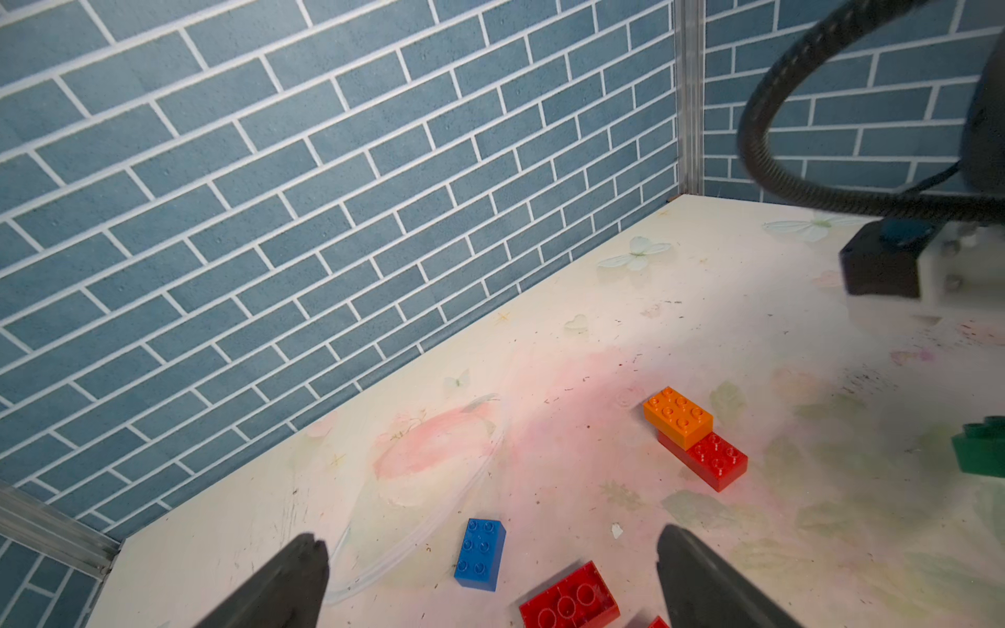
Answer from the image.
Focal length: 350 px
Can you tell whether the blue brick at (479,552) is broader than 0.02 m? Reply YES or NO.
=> YES
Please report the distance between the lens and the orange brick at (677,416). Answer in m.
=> 0.305 m
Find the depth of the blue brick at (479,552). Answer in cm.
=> 30.0 cm
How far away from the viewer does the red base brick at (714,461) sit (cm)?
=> 28.6 cm
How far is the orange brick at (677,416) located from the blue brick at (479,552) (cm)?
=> 20.1 cm
